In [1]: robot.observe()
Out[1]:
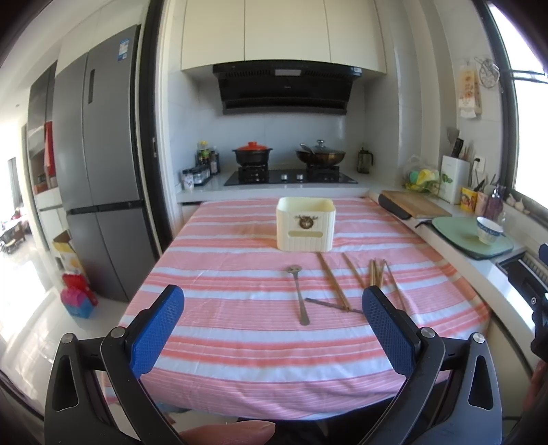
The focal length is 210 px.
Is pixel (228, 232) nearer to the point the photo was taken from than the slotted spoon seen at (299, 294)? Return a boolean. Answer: False
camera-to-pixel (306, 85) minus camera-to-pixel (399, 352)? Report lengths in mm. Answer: Estimated 1072 mm.
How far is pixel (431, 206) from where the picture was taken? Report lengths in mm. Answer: Estimated at 707 mm.
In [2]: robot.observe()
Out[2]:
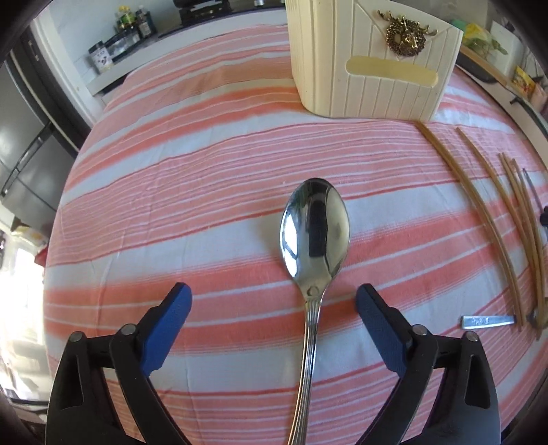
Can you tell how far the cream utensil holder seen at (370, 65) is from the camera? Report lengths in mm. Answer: Looks like 119 mm.
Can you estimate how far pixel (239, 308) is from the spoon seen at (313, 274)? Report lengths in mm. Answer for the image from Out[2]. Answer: Best guess: 46 mm.
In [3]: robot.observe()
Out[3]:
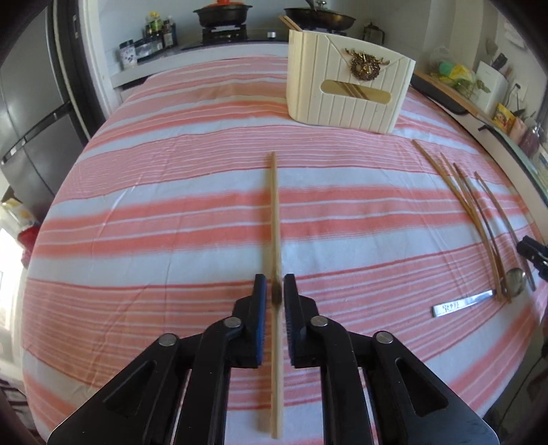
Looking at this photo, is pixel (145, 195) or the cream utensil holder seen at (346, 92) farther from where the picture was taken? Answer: The cream utensil holder seen at (346, 92).
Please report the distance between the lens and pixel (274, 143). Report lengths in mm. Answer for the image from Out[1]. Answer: I'd estimate 1466 mm.
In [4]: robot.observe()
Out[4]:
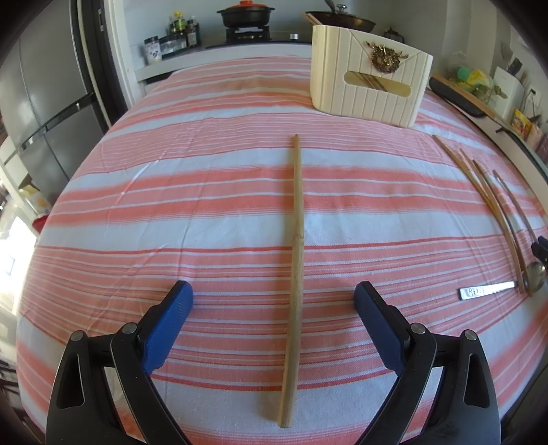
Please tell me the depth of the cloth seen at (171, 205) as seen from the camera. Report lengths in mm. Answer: Roughly 150 mm.
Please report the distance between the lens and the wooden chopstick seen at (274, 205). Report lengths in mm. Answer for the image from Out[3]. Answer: Estimated at 167 mm.
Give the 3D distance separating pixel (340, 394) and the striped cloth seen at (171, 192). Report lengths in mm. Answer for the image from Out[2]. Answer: My estimate is 182 mm.
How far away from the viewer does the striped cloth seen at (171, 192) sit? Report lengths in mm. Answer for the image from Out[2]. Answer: About 154 mm from the camera.
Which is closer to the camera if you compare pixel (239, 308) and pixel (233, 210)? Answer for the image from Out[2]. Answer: Pixel (239, 308), by the look of it.
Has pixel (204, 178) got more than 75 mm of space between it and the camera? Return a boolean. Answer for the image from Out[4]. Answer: True
